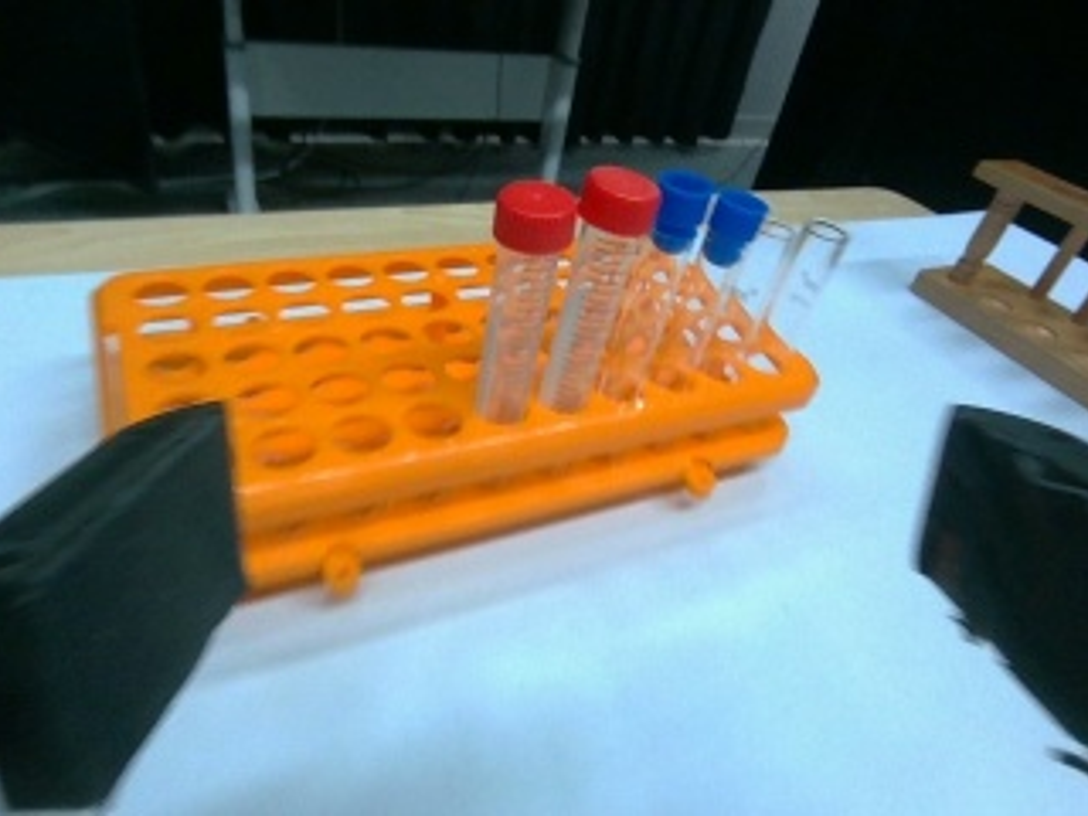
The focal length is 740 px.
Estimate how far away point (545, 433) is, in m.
0.233
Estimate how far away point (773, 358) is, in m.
0.288
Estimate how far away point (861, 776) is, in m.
0.208
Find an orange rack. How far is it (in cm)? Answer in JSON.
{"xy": [328, 341], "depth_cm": 25.4}
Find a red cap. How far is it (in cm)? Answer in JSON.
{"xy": [532, 202], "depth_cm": 20.1}
